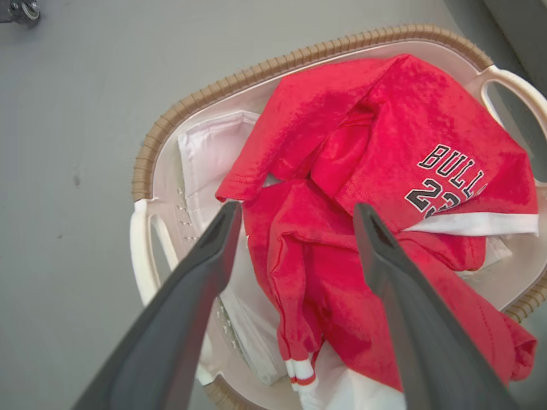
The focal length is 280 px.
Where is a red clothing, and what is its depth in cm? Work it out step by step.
Location: (381, 124)
Edges: (247, 234), (537, 212)
Size in pixels = √((537 - 247)² + (234 - 212)²) = 291 px
Physical size ≈ 23.0 cm
Distance from the camera = focal length · physical size / size in pixels = 280 · 23.0 / 291 = 22.1 cm
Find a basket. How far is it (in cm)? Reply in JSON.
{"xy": [278, 62], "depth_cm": 19.9}
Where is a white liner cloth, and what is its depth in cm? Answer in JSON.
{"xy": [211, 154], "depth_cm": 21.7}
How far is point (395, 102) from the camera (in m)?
0.233
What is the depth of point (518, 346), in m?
0.166
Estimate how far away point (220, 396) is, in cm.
15.0
